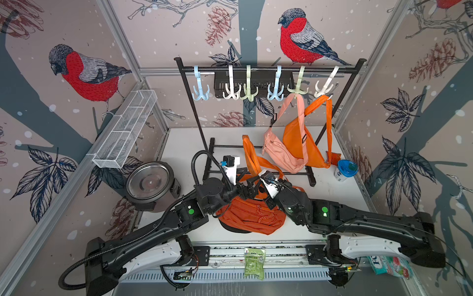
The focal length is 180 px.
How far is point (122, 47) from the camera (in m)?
0.837
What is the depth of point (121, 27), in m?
0.796
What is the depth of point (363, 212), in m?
0.478
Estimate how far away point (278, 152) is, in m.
0.939
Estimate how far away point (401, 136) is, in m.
0.718
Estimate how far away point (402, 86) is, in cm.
72.2
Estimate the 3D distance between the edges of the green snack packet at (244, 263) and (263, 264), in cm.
8.0
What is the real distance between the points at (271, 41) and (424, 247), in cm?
91.1
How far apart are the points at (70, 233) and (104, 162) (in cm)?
24.7
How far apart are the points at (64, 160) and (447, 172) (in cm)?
123.0
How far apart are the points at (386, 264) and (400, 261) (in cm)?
6.3
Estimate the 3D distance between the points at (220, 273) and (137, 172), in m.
0.558
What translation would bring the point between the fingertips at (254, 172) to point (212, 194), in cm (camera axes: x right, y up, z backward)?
-12.5, -2.7, 17.5
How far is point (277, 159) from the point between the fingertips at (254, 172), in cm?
32.4
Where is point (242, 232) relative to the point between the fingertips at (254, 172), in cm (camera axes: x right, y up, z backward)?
-4.5, -29.1, -14.7
